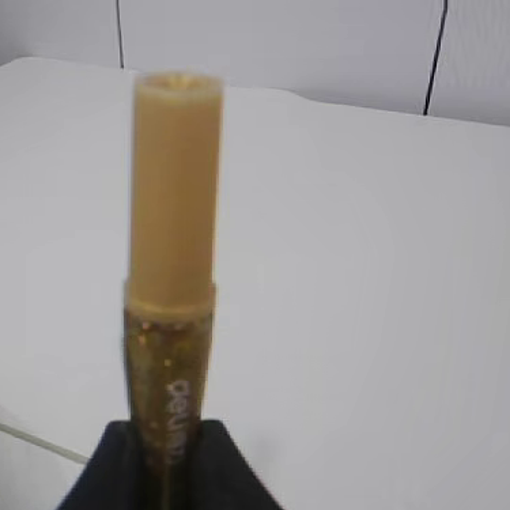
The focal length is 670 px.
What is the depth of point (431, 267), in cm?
51.0
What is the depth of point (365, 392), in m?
0.406
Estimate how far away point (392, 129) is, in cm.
71.7
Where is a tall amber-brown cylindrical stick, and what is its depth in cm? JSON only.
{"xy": [178, 105], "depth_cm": 8.0}
